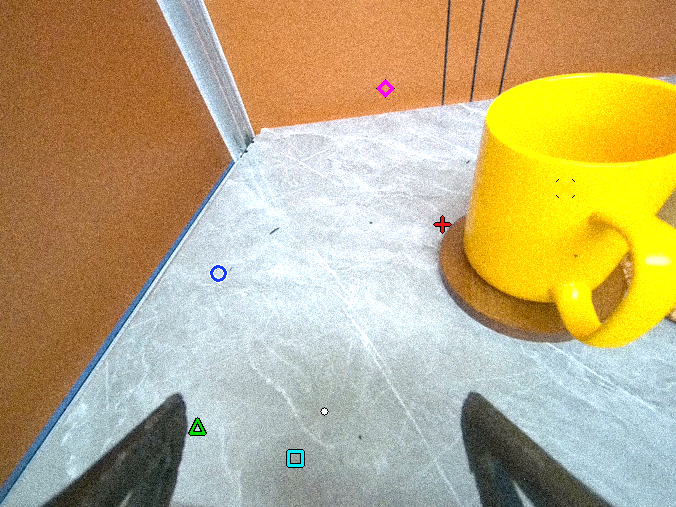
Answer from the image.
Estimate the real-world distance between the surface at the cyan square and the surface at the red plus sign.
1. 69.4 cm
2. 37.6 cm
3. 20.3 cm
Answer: 3
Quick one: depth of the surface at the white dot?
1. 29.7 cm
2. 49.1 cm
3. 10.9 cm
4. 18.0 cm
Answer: 4
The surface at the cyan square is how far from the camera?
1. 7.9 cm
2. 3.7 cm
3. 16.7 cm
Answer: 3
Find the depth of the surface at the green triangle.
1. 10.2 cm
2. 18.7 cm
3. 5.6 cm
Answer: 2
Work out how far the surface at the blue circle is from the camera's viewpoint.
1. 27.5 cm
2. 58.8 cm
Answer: 1
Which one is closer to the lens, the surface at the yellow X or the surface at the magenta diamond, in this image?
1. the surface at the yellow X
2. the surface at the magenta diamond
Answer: 1
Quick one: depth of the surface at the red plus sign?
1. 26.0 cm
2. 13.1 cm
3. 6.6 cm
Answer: 1
